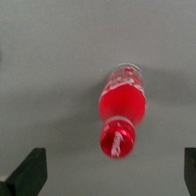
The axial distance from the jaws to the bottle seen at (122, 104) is 0.057 metres.
